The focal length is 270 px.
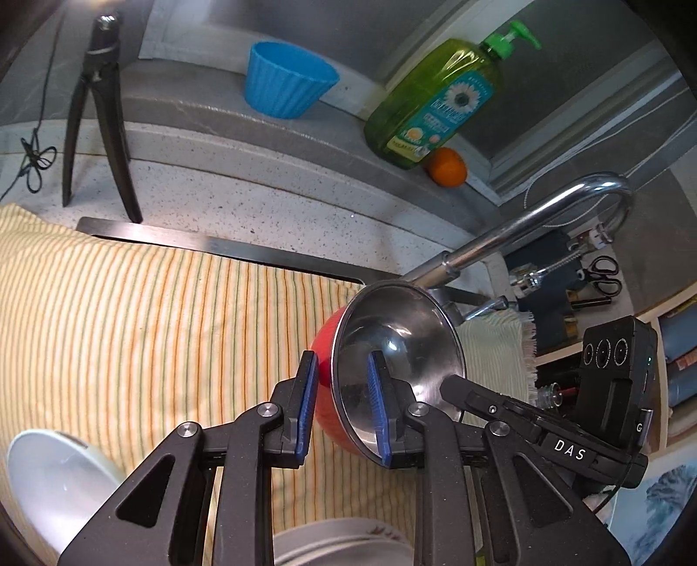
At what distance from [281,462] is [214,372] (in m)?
0.140

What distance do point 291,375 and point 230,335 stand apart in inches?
2.37

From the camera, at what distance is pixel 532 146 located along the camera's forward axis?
17.61 inches

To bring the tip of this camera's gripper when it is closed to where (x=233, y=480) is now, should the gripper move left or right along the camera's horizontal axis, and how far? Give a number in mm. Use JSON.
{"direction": "left", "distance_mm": 27}

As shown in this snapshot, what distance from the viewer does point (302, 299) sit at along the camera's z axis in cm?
25.1

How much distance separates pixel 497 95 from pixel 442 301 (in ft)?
1.391

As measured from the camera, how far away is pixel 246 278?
23.1 centimetres

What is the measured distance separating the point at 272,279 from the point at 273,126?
0.174 m

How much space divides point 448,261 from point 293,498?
0.920 feet

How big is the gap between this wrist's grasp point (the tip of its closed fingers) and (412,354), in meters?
0.072

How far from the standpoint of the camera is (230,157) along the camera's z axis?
10.60 inches

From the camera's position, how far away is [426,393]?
17.3cm

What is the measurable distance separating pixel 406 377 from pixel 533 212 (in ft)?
0.627

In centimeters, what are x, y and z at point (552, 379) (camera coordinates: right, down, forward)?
(48.6, 21.1, 45.6)

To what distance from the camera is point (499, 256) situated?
563 millimetres

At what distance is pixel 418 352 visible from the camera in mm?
182

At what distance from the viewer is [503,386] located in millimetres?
379

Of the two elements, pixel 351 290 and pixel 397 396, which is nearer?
pixel 397 396

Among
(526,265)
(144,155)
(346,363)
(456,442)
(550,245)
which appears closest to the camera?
(456,442)

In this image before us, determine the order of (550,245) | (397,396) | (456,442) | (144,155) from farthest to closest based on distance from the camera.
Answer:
(550,245), (144,155), (397,396), (456,442)

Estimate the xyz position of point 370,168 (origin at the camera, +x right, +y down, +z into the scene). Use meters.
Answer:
(0.035, -0.161, 0.329)

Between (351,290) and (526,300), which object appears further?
(526,300)

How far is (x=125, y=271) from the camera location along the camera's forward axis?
0.167 metres

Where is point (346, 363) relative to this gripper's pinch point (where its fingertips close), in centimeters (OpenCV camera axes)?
(0.2, 1.1, 3.3)

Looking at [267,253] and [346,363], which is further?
[267,253]

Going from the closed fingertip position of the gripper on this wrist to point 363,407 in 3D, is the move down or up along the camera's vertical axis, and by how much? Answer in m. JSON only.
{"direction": "down", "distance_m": 0.041}

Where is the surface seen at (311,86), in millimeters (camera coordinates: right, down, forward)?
(-33, -210, 218)
